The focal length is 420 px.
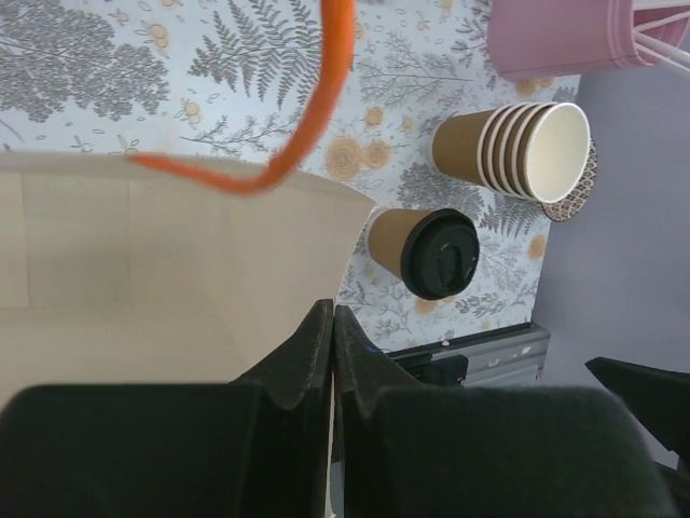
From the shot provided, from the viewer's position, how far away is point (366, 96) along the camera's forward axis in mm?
427

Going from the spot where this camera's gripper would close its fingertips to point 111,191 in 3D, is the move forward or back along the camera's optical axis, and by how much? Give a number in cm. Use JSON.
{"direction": "forward", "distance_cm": 18.6}

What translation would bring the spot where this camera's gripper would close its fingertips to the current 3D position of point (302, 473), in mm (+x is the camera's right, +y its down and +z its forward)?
(-3, 11, -91)

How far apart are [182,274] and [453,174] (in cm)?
30.0

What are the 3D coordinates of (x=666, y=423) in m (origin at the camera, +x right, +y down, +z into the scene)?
(0.209, 0.101, 0.264)

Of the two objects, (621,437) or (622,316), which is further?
(622,316)

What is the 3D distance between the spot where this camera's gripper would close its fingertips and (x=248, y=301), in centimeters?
27.6

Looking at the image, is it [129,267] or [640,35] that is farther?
[640,35]

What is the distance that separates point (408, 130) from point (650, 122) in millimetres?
350

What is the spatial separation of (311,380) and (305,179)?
352 mm

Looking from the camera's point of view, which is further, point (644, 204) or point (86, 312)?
point (644, 204)

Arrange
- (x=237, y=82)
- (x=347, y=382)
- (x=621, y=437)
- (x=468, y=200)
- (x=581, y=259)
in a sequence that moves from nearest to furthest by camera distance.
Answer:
(x=621, y=437), (x=347, y=382), (x=237, y=82), (x=468, y=200), (x=581, y=259)

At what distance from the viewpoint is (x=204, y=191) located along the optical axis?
369mm

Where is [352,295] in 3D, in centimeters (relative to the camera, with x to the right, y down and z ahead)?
(1.8, 3.7, 48.5)

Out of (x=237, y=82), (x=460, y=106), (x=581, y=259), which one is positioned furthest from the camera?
(x=581, y=259)

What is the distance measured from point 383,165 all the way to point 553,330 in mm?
452

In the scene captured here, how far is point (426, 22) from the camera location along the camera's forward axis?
0.44m

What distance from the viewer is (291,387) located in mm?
76

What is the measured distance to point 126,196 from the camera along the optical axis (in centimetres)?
34.1

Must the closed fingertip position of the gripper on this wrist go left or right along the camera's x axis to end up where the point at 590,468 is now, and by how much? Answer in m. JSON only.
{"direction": "right", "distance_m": 0.019}

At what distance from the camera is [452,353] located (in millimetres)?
601

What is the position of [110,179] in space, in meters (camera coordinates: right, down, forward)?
(-0.180, -0.066, 0.333)

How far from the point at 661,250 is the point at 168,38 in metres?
0.63

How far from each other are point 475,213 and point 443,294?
0.19m

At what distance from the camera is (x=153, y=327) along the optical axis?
377 millimetres

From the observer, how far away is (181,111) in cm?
34.7

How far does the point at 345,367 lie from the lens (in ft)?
0.29
